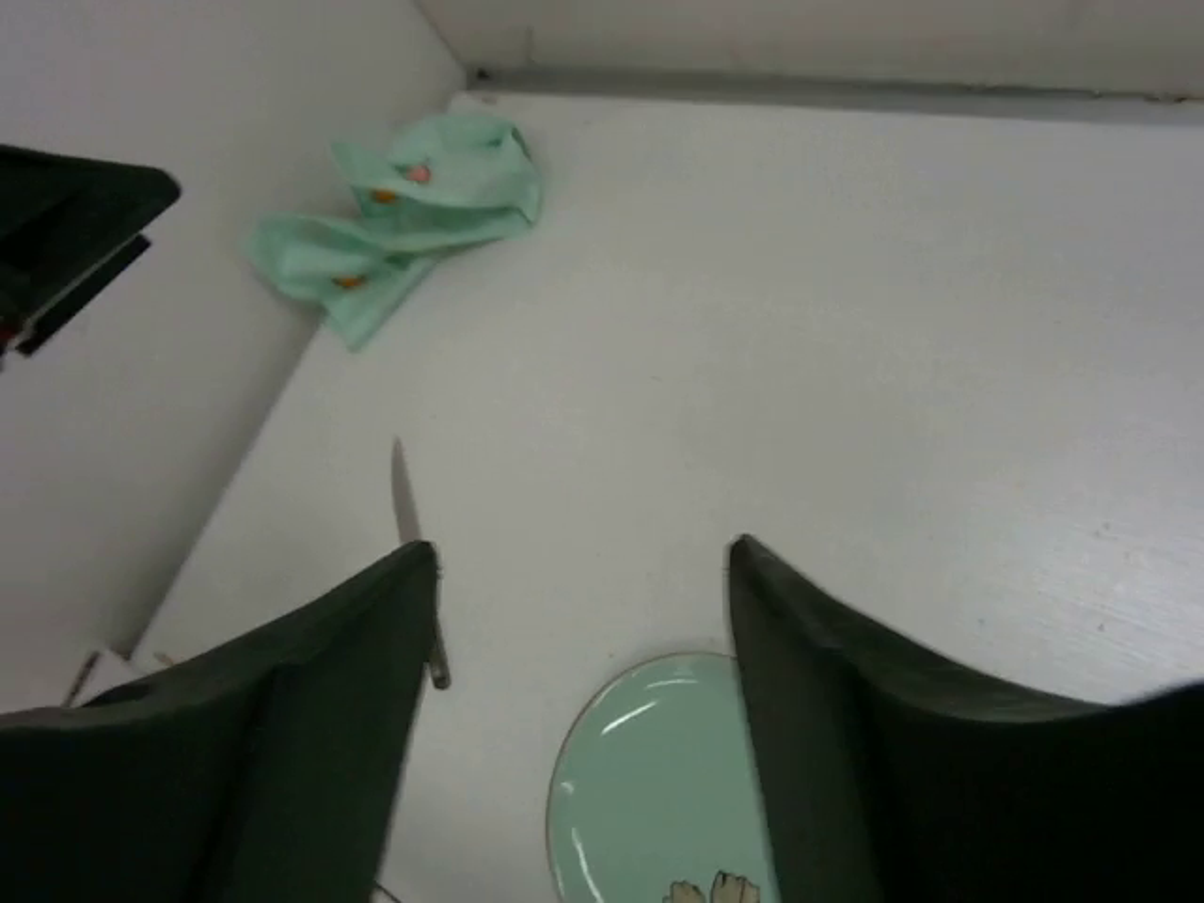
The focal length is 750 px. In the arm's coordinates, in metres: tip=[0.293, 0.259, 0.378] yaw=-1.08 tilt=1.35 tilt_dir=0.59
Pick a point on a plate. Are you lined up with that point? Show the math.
Plate: at (653, 798)
Where the gripper would land if lowered straight down: (839, 726)
Gap right in the image: about -0.121 m
Gap up in the image: about -0.037 m
Image right, in the arm's axes = (cos(yaw), sin(yaw)) = (cos(-1.08), sin(-1.08)) = (0.471, -0.882)
Image up, in the arm's axes = (-sin(yaw), cos(yaw)) = (0.882, 0.471)
Move = gap right * image right + gap up * image up = -0.121 * (0.471, -0.882) + (-0.037) * (0.882, 0.471) = (-0.090, 0.089) m
New position = tip + move = (0.293, 0.259) + (-0.090, 0.089) = (0.203, 0.348) m
Length of the move = sqrt((-0.090)^2 + 0.089^2) = 0.127 m
Lined up (within 0.02 m)? 0.127 >= 0.02, so no
